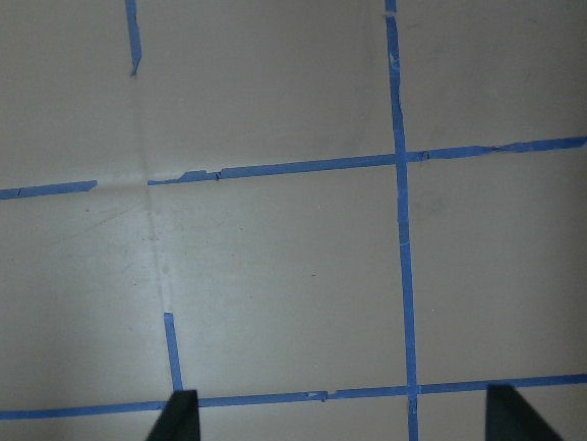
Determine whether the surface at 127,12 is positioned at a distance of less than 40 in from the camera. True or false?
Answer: True
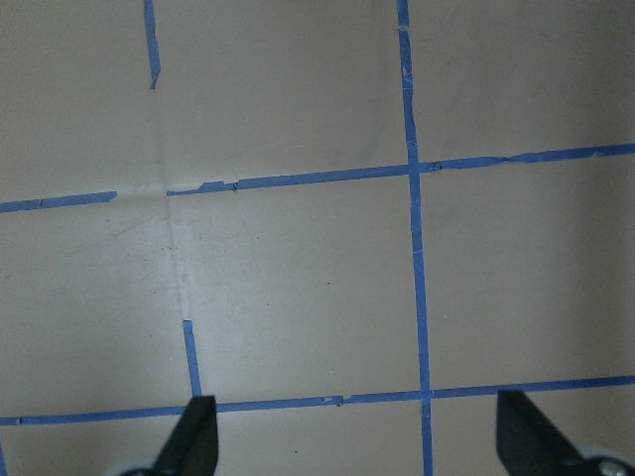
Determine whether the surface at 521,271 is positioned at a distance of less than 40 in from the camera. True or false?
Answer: True
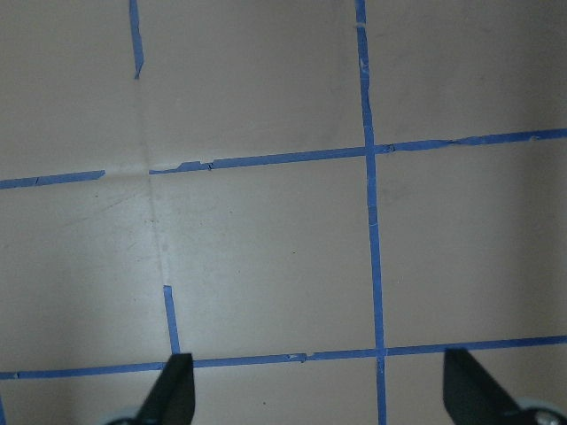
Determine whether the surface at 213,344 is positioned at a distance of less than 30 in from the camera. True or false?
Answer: True
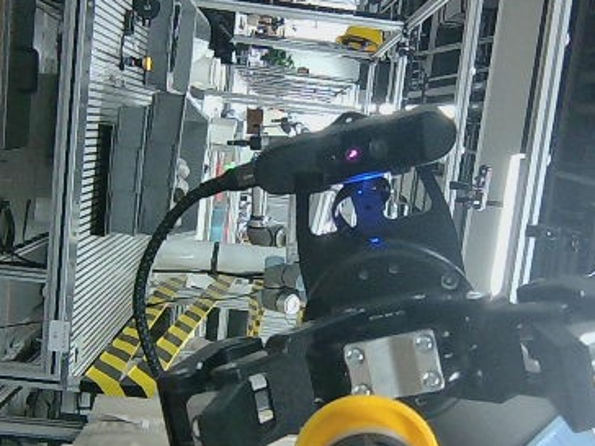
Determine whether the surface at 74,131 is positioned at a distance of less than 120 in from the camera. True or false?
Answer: True
